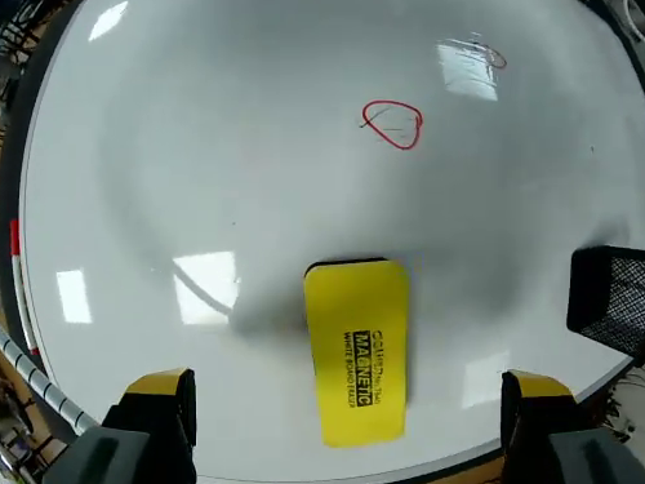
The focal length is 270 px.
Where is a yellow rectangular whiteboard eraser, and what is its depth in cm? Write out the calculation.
Location: (355, 300)
Opposite edges: (313, 357), (406, 349)
Span in pixels = √((406 − 313)² + (357 − 349)²) = 93 px
Actual span ≈ 4.7 cm
Distance from the camera = focal length × actual span / span in pixels = 270 × 4.7 / 93 = 13.6 cm
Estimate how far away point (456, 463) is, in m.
0.18
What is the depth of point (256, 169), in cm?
14.0
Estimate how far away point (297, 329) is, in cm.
15.1
